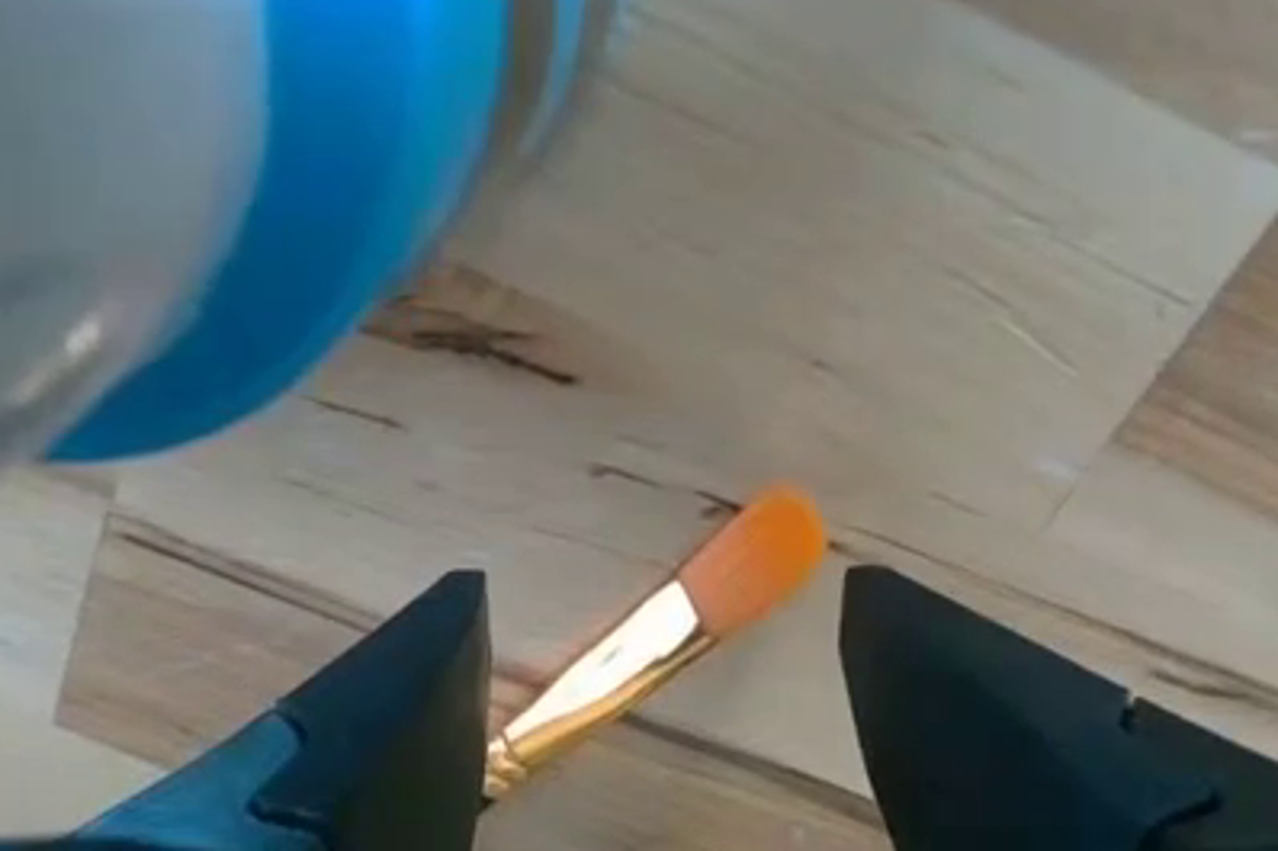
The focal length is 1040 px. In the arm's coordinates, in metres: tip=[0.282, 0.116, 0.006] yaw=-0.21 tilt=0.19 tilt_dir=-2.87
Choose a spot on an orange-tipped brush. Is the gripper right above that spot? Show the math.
Orange-tipped brush: pixel (701, 595)
Going straight down, the gripper lands at: (696, 532)
Gap right in the image ≈ 0.001 m
Gap up in the image ≈ -0.008 m
Image right, in the arm's axes = (cos(yaw), sin(yaw)) = (cos(-0.21), sin(-0.21)) = (0.978, -0.208)
Image up, in the arm's axes = (-sin(yaw), cos(yaw)) = (0.208, 0.978)
Move = gap right × image right + gap up × image up = 0.001 × (0.978, -0.208) + (-0.008) × (0.208, 0.978) = (-0.001, -0.008) m
Goal = tip + move = (0.282, 0.116) + (-0.001, -0.008) = (0.281, 0.108) m
Distance to move = √((-0.001)² + (-0.008)²) = 0.008 m
Lined up (within 0.02 m)? 0.008 < 0.02, so yes
